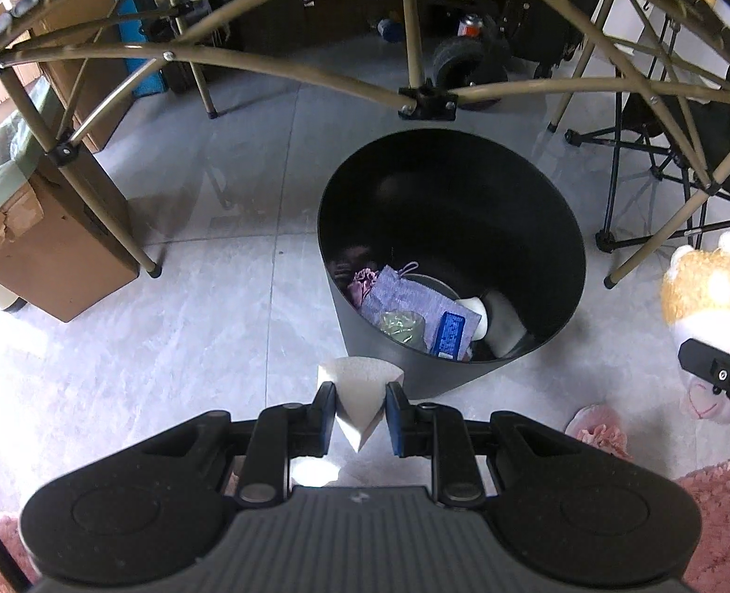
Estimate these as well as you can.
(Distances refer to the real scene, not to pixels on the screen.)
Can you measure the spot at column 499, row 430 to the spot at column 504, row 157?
28.9 centimeters
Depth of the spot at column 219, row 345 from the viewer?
49.4 centimeters
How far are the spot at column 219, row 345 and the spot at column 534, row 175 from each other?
47.0 centimeters
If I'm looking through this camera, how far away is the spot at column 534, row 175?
28.4 centimeters
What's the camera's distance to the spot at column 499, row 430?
8.3 centimeters
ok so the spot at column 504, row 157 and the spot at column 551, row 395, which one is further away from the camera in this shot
the spot at column 551, row 395
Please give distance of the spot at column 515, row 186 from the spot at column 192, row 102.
84.1 centimeters
